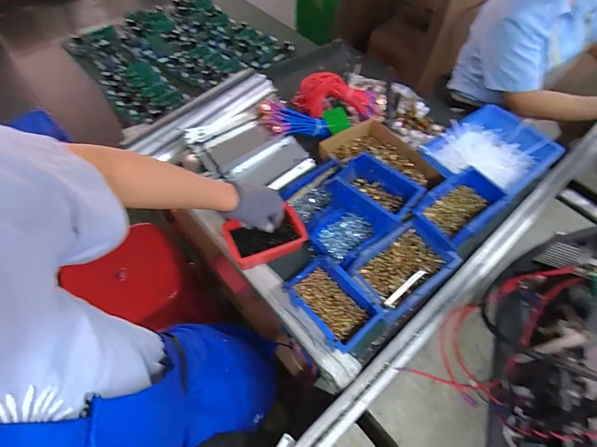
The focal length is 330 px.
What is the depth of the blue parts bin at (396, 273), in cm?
62.0
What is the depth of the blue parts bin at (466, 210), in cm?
64.0
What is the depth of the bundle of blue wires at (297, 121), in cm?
77.9
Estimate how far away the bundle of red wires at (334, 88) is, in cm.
83.0
